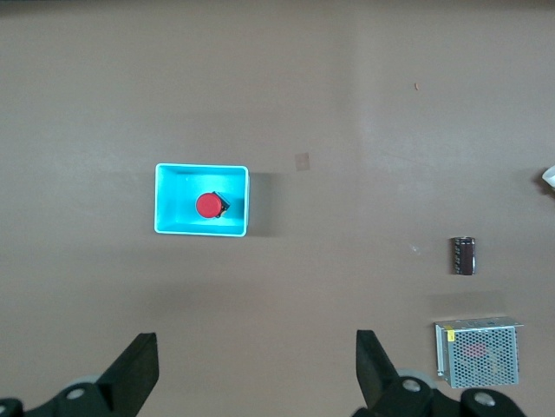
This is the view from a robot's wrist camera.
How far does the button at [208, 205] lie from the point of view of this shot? 50.2 cm.
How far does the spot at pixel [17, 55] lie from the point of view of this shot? 58.0 cm.
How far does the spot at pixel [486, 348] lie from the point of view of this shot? 53.5 cm.
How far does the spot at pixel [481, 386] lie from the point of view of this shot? 53.8 cm.
